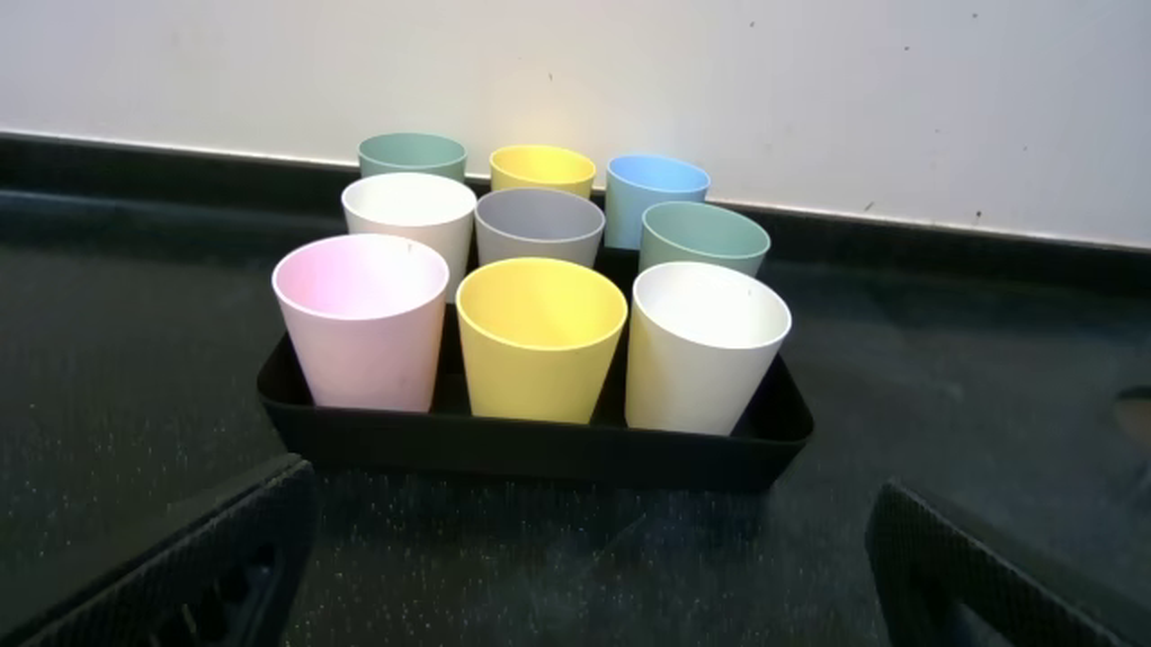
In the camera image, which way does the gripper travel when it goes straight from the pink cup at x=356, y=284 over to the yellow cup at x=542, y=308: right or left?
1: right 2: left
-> 1
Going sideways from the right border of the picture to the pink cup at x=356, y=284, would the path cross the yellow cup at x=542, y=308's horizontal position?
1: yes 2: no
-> 1
